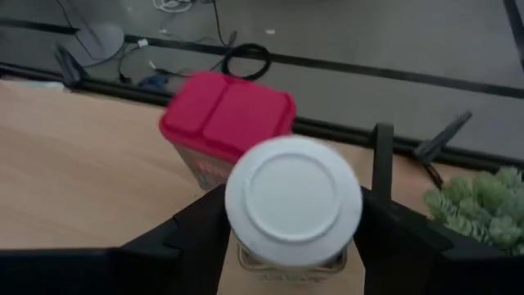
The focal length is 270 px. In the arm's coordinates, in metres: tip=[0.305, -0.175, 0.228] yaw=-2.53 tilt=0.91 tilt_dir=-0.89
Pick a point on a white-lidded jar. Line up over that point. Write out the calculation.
White-lidded jar: pixel (294, 201)
Spot straight below the gripper: (289, 193)
Gap right in the image ≈ 0.001 m
Gap up in the image ≈ -0.014 m
Image right, in the arm's axes = (cos(yaw), sin(yaw)) = (cos(-2.53), sin(-2.53)) = (-0.819, -0.574)
Image up, in the arm's axes = (-sin(yaw), cos(yaw)) = (0.574, -0.819)
Move = gap right × image right + gap up × image up = 0.001 × (-0.819, -0.574) + (-0.014) × (0.574, -0.819) = (-0.009, 0.011) m
Goal = tip + move = (0.305, -0.175) + (-0.009, 0.011) = (0.296, -0.164) m
Length of the move = √((-0.009)² + 0.011²) = 0.014 m
Already lined up (within 0.02 m)? 0.014 < 0.02, so yes
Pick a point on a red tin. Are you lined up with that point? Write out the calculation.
Red tin: pixel (227, 115)
Spot straight below the gripper: (289, 193)
Gap right in the image ≈ -0.030 m
Gap up in the image ≈ 0.044 m
Image right, in the arm's axes = (cos(yaw), sin(yaw)) = (cos(-2.53), sin(-2.53)) = (-0.819, -0.574)
Image up, in the arm's axes = (-sin(yaw), cos(yaw)) = (0.574, -0.819)
Move = gap right × image right + gap up × image up = -0.030 × (-0.819, -0.574) + 0.044 × (0.574, -0.819) = (0.050, -0.019) m
Goal = tip + move = (0.305, -0.175) + (0.050, -0.019) = (0.355, -0.194) m
Length of the move = √(0.050² + (-0.019)²) = 0.053 m
Lined up (within 0.02 m)? 0.053 ≥ 0.02, so no
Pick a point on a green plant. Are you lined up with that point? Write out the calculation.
Green plant: pixel (483, 201)
Spot straight below the gripper: (289, 193)
Gap right in the image ≈ 0.167 m
Gap up in the image ≈ 0.038 m (measured parallel to the ground, though from here the point appears below the landing spot)
Image right, in the arm's axes = (cos(yaw), sin(yaw)) = (cos(-2.53), sin(-2.53)) = (-0.819, -0.574)
Image up, in the arm's axes = (-sin(yaw), cos(yaw)) = (0.574, -0.819)
Move = gap right × image right + gap up × image up = 0.167 × (-0.819, -0.574) + 0.038 × (0.574, -0.819) = (-0.115, -0.127) m
Goal = tip + move = (0.305, -0.175) + (-0.115, -0.127) = (0.190, -0.302) m
Length of the move = √((-0.115)² + (-0.127)²) = 0.171 m
Lined up (within 0.02 m)? 0.171 ≥ 0.02, so no
